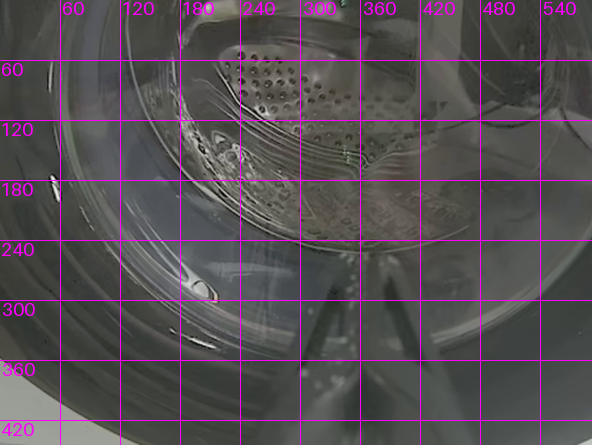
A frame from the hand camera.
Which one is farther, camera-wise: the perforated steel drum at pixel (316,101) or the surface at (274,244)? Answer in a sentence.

Between the surface at (274,244) and the perforated steel drum at pixel (316,101), the one that lies farther from the camera is the surface at (274,244).

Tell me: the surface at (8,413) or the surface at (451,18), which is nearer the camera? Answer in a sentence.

Between the surface at (8,413) and the surface at (451,18), the one closer to the camera is the surface at (451,18).

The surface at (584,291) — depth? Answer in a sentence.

From where the picture was taken, the surface at (584,291) is about 34.7 centimetres away.

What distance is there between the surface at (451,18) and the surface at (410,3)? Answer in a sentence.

The surface at (451,18) and the surface at (410,3) sit about 2.3 centimetres from each other.

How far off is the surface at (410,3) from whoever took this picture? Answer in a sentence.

In this image, the depth of the surface at (410,3) is roughly 33.1 centimetres.

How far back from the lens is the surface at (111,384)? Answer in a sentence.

The range from the camera to the surface at (111,384) is 41.9 centimetres.

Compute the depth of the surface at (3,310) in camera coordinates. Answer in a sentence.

From the viewpoint of this photo, the surface at (3,310) is 39.3 centimetres away.

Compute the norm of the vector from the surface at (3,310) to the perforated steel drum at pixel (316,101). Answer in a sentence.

As the crow flies, the surface at (3,310) to the perforated steel drum at pixel (316,101) is 22.6 centimetres.

